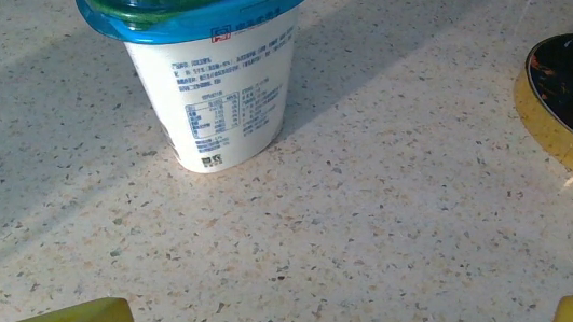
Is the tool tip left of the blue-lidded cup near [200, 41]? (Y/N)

N

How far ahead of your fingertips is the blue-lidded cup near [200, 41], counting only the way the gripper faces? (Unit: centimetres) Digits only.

8.8

